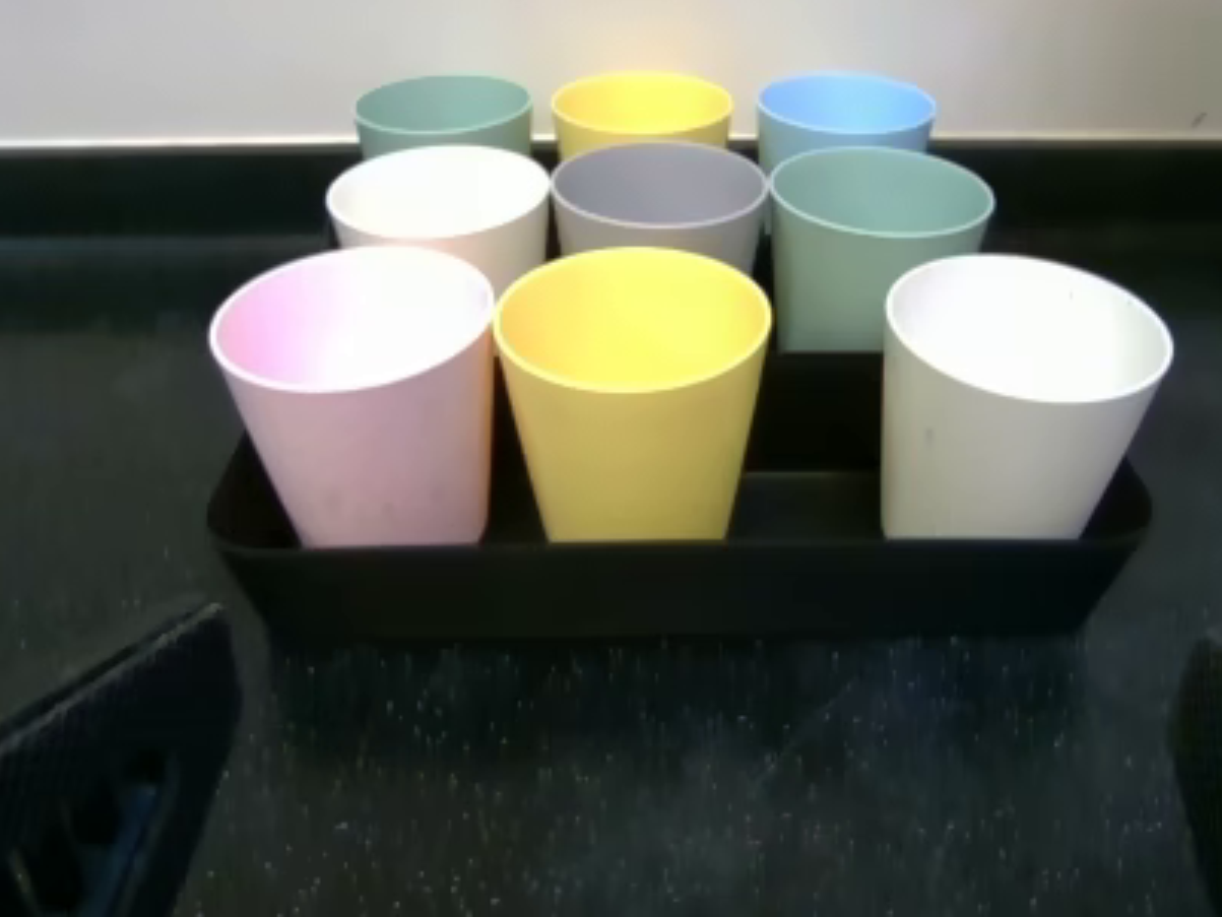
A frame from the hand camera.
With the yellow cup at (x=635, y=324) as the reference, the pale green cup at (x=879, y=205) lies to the right in the picture.
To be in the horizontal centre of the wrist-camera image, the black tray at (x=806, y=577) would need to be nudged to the left.
